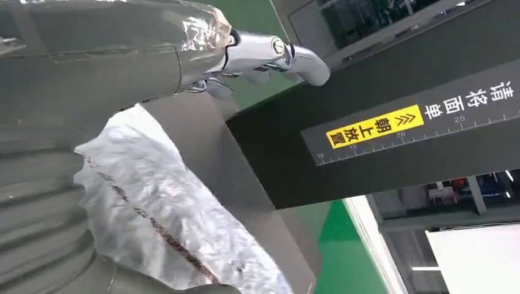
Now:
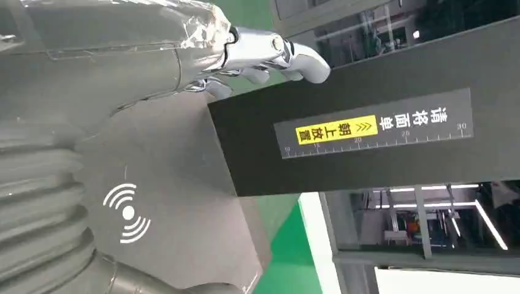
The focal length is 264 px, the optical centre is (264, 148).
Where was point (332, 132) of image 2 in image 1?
[369, 130]
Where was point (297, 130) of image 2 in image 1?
[328, 133]
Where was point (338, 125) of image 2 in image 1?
[374, 122]
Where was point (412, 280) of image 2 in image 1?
[469, 239]
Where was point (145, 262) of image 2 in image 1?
out of view
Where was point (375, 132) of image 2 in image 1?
[421, 123]
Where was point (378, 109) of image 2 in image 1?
[420, 97]
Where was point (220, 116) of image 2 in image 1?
[240, 130]
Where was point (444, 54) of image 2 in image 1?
[502, 16]
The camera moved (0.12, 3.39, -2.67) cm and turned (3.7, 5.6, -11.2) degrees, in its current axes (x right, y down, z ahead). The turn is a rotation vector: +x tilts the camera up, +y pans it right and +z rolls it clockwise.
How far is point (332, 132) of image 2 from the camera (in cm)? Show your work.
Same point in image 1: (369, 130)
Lens distortion: small
Without the rotation = (369, 130) rotated by (-3.7, -5.6, 11.2) degrees = (340, 165)
Parallax in y = 165 - 132 = 33 px
Pixels from centre = 165 - 148 = 17 px
Depth = (focal length * move down - pixels from centre * move ahead) / parallax = (264 * 3.39 - 17 * (-2.67)) / 33 = (894.96 - (-45.39)) / 33 = 940.35 / 33 = 28.5 cm
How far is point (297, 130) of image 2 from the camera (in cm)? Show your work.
Same point in image 1: (328, 133)
Lens distortion: small
Without the rotation = (328, 133) rotated by (-3.7, -5.6, 11.2) degrees = (301, 160)
Parallax in y = 160 - 130 = 30 px
Pixels from centre = 160 - 148 = 12 px
Depth = (focal length * move down - pixels from centre * move ahead) / parallax = (264 * 3.39 - 12 * (-2.67)) / 30 = (894.96 - (-32.04)) / 30 = 927 / 30 = 30.9 cm
